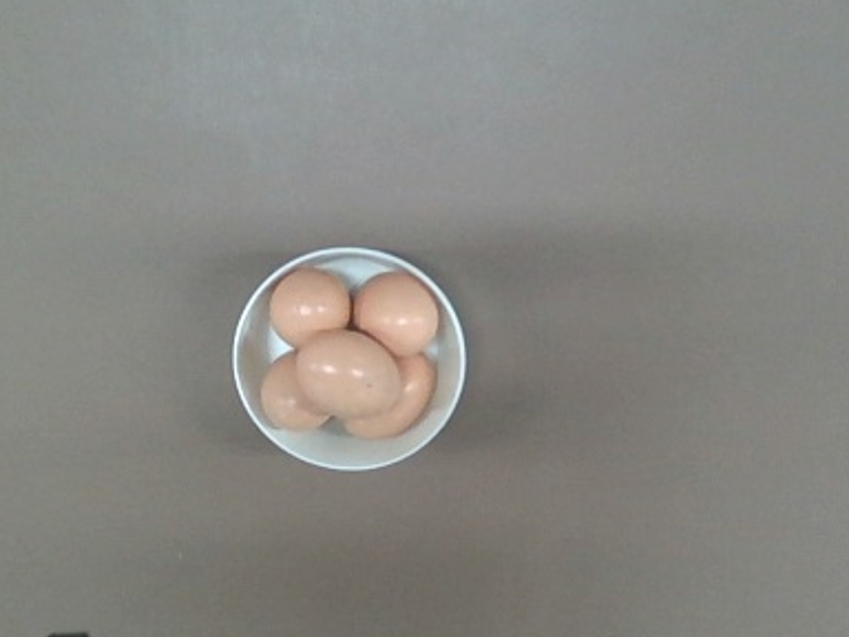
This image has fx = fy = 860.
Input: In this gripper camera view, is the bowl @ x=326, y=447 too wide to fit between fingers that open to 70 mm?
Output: yes
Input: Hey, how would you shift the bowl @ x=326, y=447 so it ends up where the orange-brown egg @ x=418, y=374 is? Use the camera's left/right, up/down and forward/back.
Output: right by 49 mm, up by 39 mm and back by 11 mm
